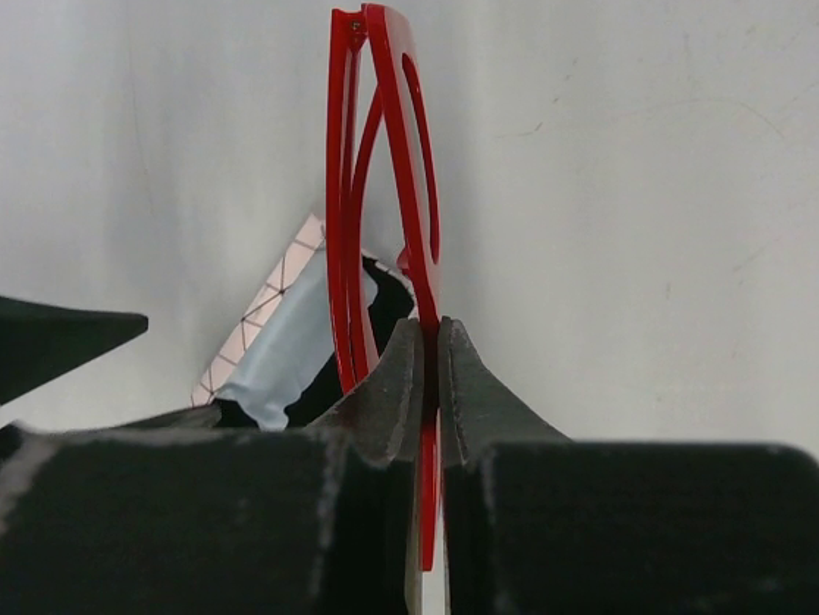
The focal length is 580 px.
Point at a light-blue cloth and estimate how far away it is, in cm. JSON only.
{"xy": [292, 347], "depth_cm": 38.2}
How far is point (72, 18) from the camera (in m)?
0.451
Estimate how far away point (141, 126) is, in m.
0.432
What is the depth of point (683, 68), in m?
0.340
